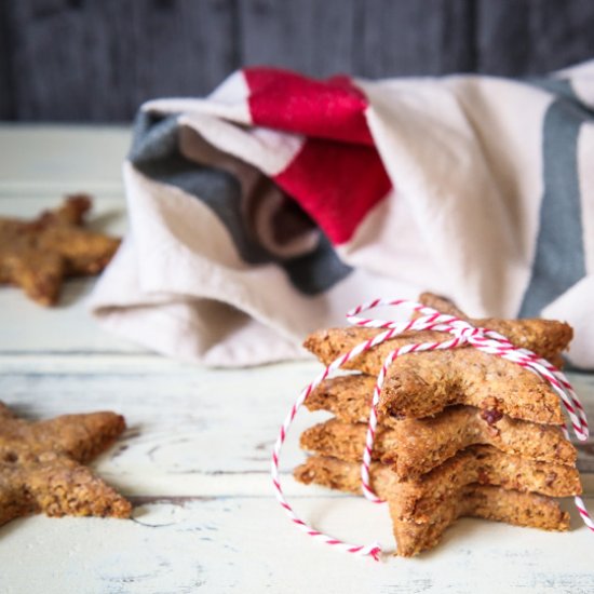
the stack of star cookies z distance from camera:
35 cm
farther item, pixel (126, 265) vs pixel (362, 440):
pixel (126, 265)
pixel (21, 503) depth estimate:
36 cm
pixel (470, 347) distance from viewpoint:
36 cm
